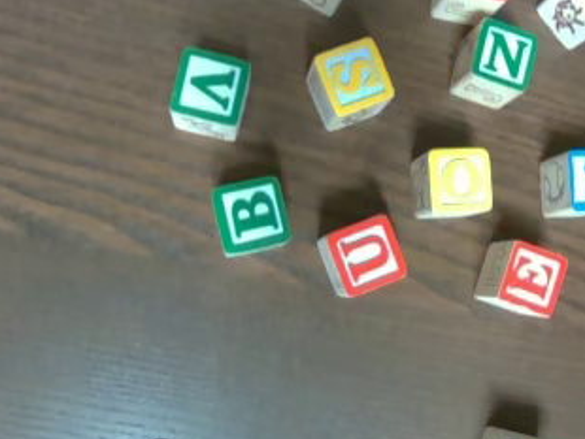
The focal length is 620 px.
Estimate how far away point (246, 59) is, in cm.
30.0
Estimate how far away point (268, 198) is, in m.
0.270
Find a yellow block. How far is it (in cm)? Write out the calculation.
Position in the image: (353, 74)
Opposite edges: (342, 46), (367, 107)
Size in pixels = sqrt((367 - 342)^2 + (107 - 46)^2) = 66 px
Physical size: about 3.0 cm
Distance from the camera = focal length * physical size / size in pixels = 620 * 3.0 / 66 = 28.2 cm
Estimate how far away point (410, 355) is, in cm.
30.9
